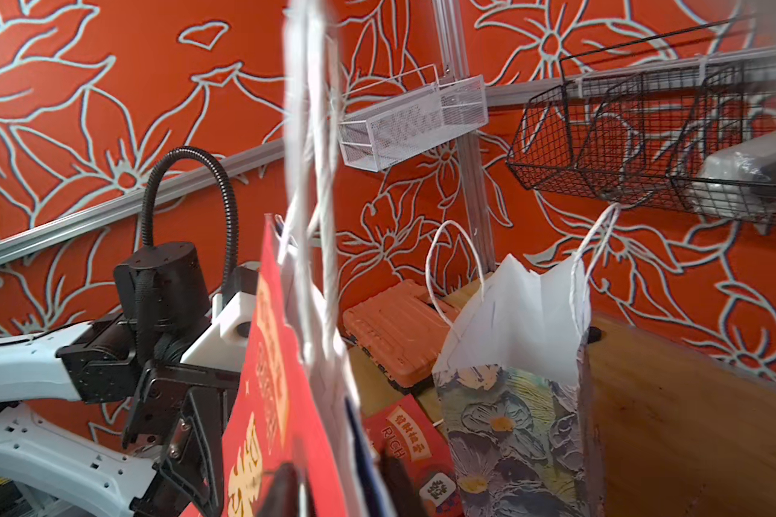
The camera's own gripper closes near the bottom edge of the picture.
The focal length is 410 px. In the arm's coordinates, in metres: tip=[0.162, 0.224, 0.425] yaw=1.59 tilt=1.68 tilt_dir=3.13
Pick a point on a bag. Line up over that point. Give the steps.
Bag: at (514, 386)
Going straight down, the gripper lands: below the picture
Gap right in the picture ≈ 0.103 m
Gap up in the picture ≈ 0.199 m
Picture right, in the arm's axes = (cos(yaw), sin(yaw)) = (cos(1.59), sin(1.59)) = (-0.019, 1.000)
Picture up, in the arm's axes = (-sin(yaw), cos(yaw)) = (-1.000, -0.019)
Move = gap right × picture right + gap up × picture up = 0.103 × (-0.019, 1.000) + 0.199 × (-1.000, -0.019) = (-0.201, 0.099) m
Goal = tip + move = (0.162, 0.224) + (-0.201, 0.099) = (-0.039, 0.323) m
Distance to move = √((-0.201)² + 0.099²) = 0.224 m
Lined up before moving (within 0.02 m)? 0.224 ≥ 0.02, so no
